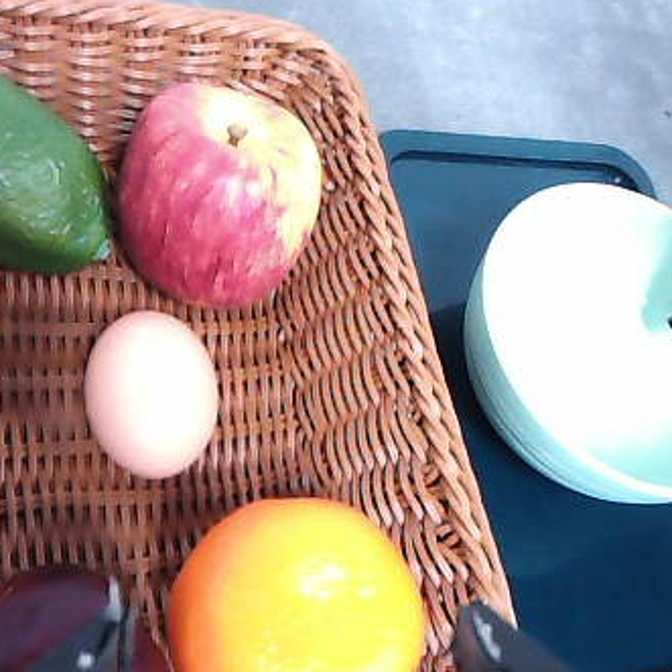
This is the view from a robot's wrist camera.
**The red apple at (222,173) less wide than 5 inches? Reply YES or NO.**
YES.

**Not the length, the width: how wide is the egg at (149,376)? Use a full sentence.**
The egg at (149,376) is roughly 1.7 inches across.

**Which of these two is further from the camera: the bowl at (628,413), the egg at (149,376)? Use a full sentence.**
Of the bowl at (628,413) and the egg at (149,376), the one with the larger depth is the bowl.

